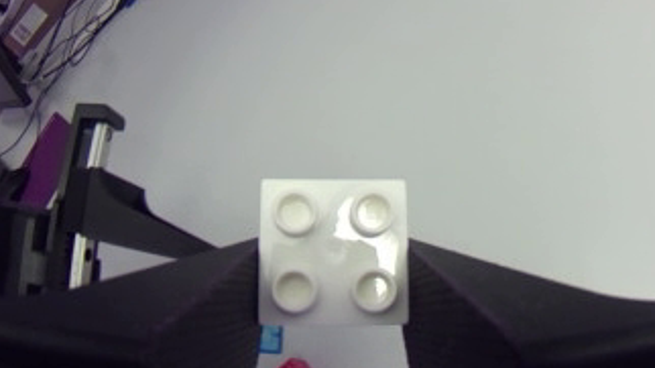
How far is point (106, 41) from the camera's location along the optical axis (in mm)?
871

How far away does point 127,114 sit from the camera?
645mm

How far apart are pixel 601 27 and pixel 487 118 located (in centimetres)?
12.6

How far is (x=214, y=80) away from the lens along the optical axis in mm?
557

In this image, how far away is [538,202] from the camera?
0.942 feet

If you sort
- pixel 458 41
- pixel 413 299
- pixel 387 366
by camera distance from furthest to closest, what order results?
pixel 458 41, pixel 387 366, pixel 413 299

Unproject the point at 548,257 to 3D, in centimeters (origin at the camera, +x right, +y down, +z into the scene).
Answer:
(13.8, 4.9, 26.8)

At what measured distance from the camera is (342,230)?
98 mm

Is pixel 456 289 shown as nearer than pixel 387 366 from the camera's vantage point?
Yes

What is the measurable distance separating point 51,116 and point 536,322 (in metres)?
1.008

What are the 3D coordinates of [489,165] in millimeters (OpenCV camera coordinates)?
(116, -11, 318)

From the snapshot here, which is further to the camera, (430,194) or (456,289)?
(430,194)

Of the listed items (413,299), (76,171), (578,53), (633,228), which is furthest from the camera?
(578,53)

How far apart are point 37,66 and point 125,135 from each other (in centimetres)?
80.8

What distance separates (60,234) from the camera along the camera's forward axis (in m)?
0.185

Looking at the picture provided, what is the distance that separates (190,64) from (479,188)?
455 mm

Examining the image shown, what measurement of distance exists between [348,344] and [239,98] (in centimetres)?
30.9

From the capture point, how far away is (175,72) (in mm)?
625

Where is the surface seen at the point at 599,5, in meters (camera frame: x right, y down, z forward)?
(0.229, -0.145, 0.320)

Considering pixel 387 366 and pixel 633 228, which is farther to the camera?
pixel 387 366

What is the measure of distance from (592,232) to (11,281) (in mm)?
318

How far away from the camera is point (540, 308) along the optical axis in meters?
0.054

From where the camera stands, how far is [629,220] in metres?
0.247
